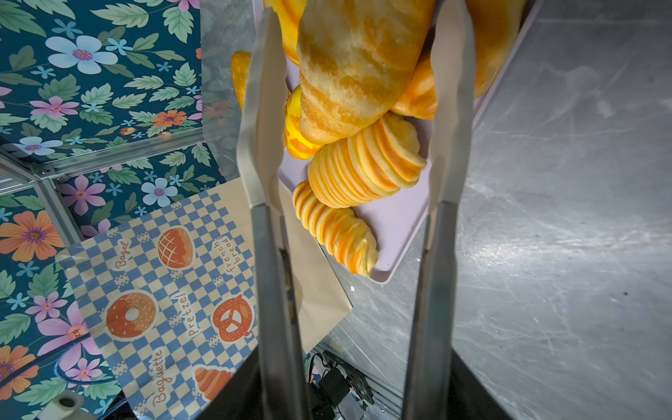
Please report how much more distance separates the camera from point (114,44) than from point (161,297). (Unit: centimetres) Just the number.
13.0
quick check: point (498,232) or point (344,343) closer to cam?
point (498,232)
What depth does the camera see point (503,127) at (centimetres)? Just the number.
14.4
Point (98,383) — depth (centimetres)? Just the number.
59.0
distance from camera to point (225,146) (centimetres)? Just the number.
62.1
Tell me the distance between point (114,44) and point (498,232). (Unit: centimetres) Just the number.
66.1
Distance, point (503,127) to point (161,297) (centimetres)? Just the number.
39.8
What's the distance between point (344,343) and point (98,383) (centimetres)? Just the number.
63.4
